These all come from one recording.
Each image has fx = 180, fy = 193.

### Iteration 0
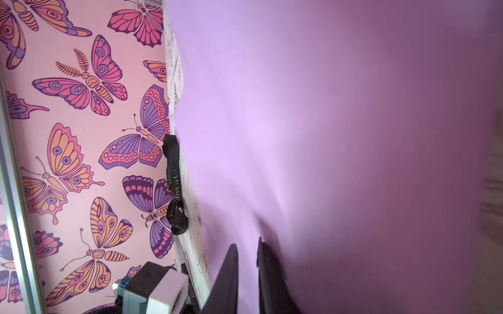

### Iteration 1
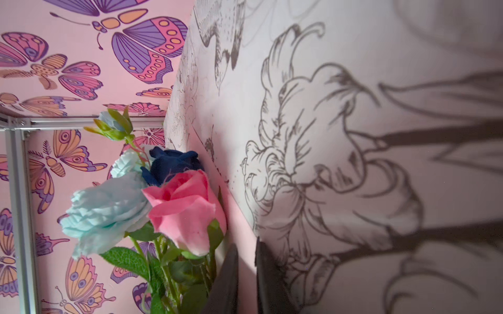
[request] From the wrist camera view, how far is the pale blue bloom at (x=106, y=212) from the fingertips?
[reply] 103 millimeters

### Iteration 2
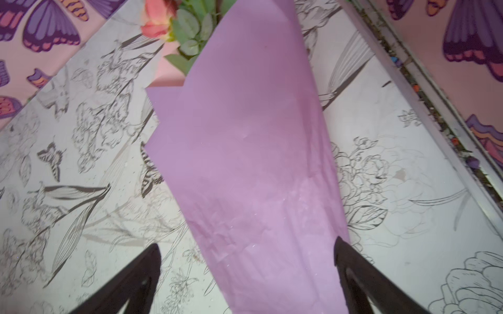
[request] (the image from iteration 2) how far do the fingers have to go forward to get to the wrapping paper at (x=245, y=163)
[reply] 137 millimeters
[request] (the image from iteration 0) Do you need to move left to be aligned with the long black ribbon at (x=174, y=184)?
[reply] yes
